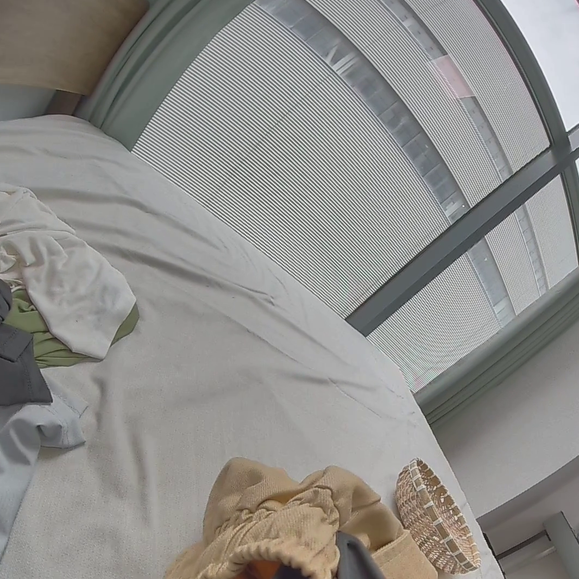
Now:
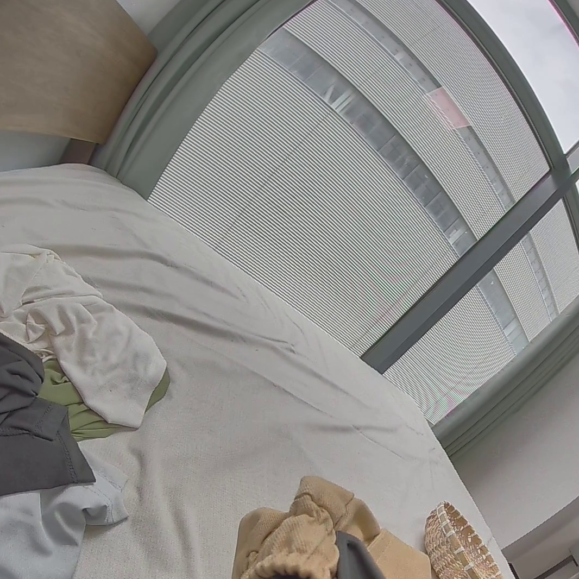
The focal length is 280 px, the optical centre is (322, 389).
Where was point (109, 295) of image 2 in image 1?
[83, 234]
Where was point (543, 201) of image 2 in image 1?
[540, 174]
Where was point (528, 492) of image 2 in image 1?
[505, 464]
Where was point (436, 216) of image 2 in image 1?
[434, 187]
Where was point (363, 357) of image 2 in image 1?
[347, 319]
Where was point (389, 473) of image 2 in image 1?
[364, 429]
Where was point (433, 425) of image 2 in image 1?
[414, 392]
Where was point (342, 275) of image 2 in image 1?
[329, 234]
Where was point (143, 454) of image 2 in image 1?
[105, 383]
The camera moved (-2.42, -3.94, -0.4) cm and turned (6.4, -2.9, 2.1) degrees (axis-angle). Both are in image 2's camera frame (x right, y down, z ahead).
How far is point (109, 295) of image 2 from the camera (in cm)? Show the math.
Match in image 1: (83, 234)
Lens distortion: too large to triangulate
Depth ~ 37.4 cm
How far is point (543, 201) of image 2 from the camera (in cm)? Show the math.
Match in image 1: (540, 174)
Lens distortion: too large to triangulate
Depth ~ 105.4 cm
